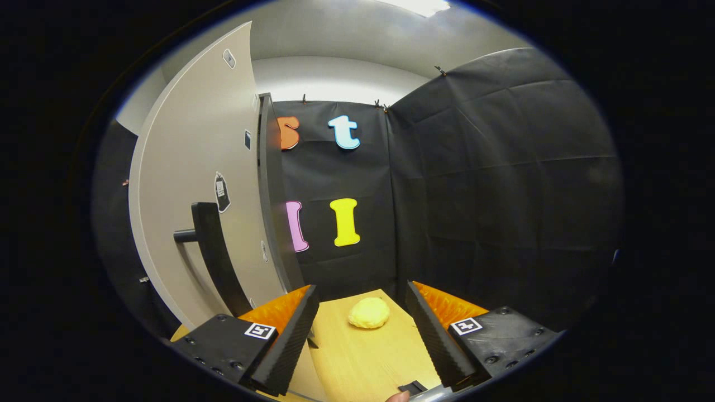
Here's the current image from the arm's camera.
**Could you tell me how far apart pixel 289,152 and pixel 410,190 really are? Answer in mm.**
approximately 215 millimetres

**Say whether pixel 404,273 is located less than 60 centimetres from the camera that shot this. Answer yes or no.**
yes

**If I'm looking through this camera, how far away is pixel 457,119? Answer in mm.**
approximately 190 millimetres

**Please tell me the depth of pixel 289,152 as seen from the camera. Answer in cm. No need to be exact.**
approximately 27 centimetres

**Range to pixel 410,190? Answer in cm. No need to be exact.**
approximately 29 centimetres

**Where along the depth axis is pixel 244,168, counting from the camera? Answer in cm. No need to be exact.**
approximately 8 centimetres

